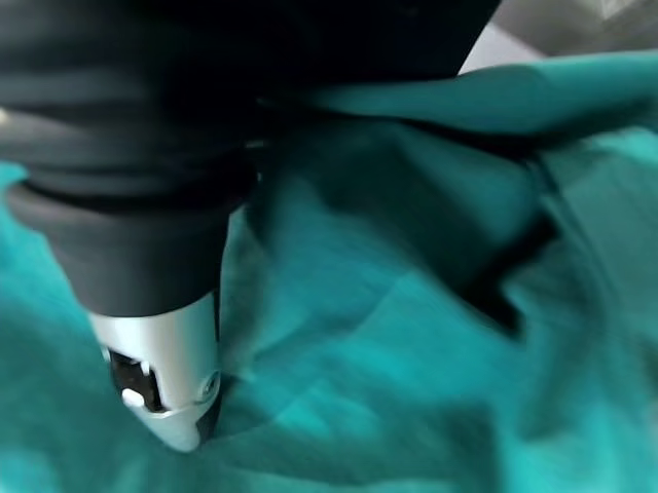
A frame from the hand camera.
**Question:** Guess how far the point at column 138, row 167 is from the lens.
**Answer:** Roughly 2.5 in from the viewpoint.

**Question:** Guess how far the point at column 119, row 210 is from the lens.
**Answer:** Roughly 2.5 in from the viewpoint.

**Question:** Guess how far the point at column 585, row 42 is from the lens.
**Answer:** Roughly 9.2 in from the viewpoint.

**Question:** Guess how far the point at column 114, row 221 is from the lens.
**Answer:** Roughly 2.5 in from the viewpoint.

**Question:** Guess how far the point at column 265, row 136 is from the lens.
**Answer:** Roughly 3.4 in from the viewpoint.

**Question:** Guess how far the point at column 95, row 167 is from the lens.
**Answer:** Roughly 2.5 in from the viewpoint.

